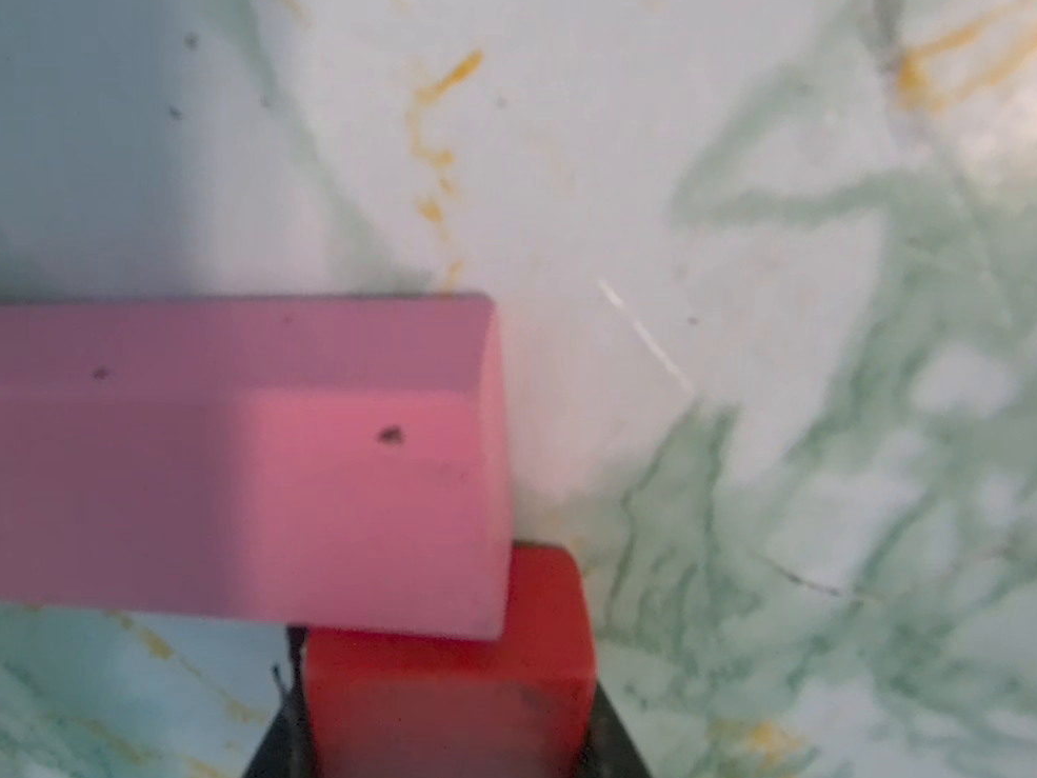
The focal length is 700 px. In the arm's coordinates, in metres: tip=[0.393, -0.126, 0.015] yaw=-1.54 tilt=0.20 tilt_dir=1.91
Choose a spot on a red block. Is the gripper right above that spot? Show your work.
Red block: pixel (446, 726)
Where the gripper would land: (435, 709)
Offset right in the picture ≈ 0.004 m
Offset up in the picture ≈ 0.019 m, after correcting for the viewing angle (in raw pixels, the point is below the landing spot)
Picture right, in the arm's axes = (cos(yaw), sin(yaw)) = (cos(-1.54), sin(-1.54)) = (0.031, -1.000)
Picture up, in the arm's axes = (-sin(yaw), cos(yaw)) = (1.000, 0.031)
Move = offset right × picture right + offset up × picture up = 0.004 × (0.031, -1.000) + 0.019 × (1.000, 0.031) = (0.019, -0.003) m
New position = tip + move = (0.393, -0.126) + (0.019, -0.003) = (0.412, -0.129) m
Length of the move = √(0.019² + (-0.003)²) = 0.019 m
Lined up (within 0.02 m)? 0.019 < 0.02, so yes
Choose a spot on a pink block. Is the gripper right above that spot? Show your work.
Pink block: pixel (243, 459)
Where the gripper would land: (435, 709)
Offset right in the picture ≈ -0.014 m
Offset up in the picture ≈ 0.050 m
Picture right, in the arm's axes = (cos(yaw), sin(yaw)) = (cos(-1.54), sin(-1.54)) = (0.031, -1.000)
Picture up, in the arm's axes = (-sin(yaw), cos(yaw)) = (1.000, 0.031)
Move = offset right × picture right + offset up × picture up = -0.014 × (0.031, -1.000) + 0.050 × (1.000, 0.031) = (0.050, 0.016) m
New position = tip + move = (0.393, -0.126) + (0.050, 0.016) = (0.443, -0.110) m
Length of the move = √(0.050² + 0.016²) = 0.052 m
Lined up (within 0.02 m)? 0.052 ≥ 0.02, so no
